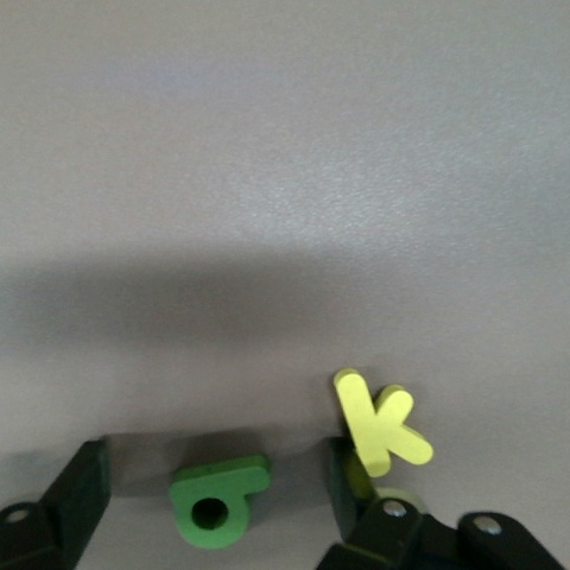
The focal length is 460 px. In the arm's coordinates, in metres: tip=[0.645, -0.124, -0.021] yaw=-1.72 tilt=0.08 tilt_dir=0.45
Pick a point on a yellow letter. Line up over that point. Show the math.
Yellow letter: at (382, 425)
Going straight down, the gripper lands at: (218, 454)
Gap right in the picture ≈ 0.053 m
Gap up in the picture ≈ 0.018 m
Picture right, in the arm's axes = (cos(yaw), sin(yaw)) = (cos(-1.72), sin(-1.72)) = (-0.149, -0.989)
Picture up, in the arm's axes = (-sin(yaw), cos(yaw)) = (0.989, -0.149)
Move = gap right × picture right + gap up × picture up = 0.053 × (-0.149, -0.989) + 0.018 × (0.989, -0.149) = (0.010, -0.055) m
Target = tip + move = (0.645, -0.124) + (0.010, -0.055) = (0.655, -0.179) m
Distance to move = √(0.010² + (-0.055)²) = 0.056 m
Lined up to begin with (within 0.02 m)? 0.056 ≥ 0.02, so no
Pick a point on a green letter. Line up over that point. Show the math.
Green letter: at (216, 501)
Going straight down, the gripper lands at: (218, 454)
Gap right in the picture ≈ 0.000 m
Gap up in the picture ≈ -0.010 m
Picture right, in the arm's axes = (cos(yaw), sin(yaw)) = (cos(-1.72), sin(-1.72)) = (-0.149, -0.989)
Picture up, in the arm's axes = (-sin(yaw), cos(yaw)) = (0.989, -0.149)
Move = gap right × picture right + gap up × picture up = 0.000 × (-0.149, -0.989) + (-0.010) × (0.989, -0.149) = (-0.010, 0.001) m
Target = tip + move = (0.645, -0.124) + (-0.010, 0.001) = (0.635, -0.123) m
Distance to move = √((-0.010)² + 0.001²) = 0.010 m
Lined up to begin with (within 0.02 m)? 0.010 < 0.02, so yes
